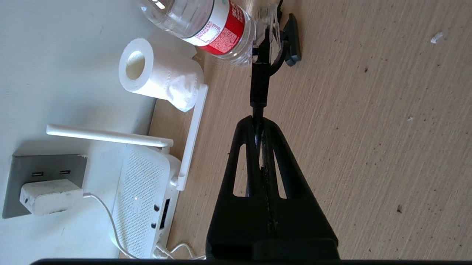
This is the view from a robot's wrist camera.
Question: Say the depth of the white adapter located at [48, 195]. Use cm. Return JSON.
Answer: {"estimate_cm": 32.7}

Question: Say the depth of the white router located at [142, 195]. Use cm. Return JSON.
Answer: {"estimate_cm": 43.5}

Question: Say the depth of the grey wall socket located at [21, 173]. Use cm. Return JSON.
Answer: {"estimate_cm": 33.1}

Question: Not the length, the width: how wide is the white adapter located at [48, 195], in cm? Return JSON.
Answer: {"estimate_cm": 5.0}

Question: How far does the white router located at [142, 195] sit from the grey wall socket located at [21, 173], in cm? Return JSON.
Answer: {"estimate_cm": 17.4}

